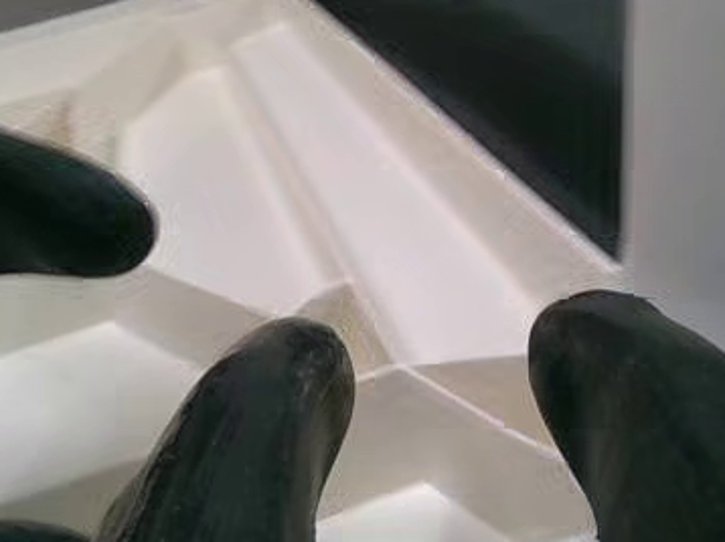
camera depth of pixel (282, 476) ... 6.6 cm.
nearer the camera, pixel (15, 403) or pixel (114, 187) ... Pixel (114, 187).
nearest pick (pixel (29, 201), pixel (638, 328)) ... Pixel (638, 328).
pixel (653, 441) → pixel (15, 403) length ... 22.3 cm.
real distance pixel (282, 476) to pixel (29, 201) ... 8.4 cm.
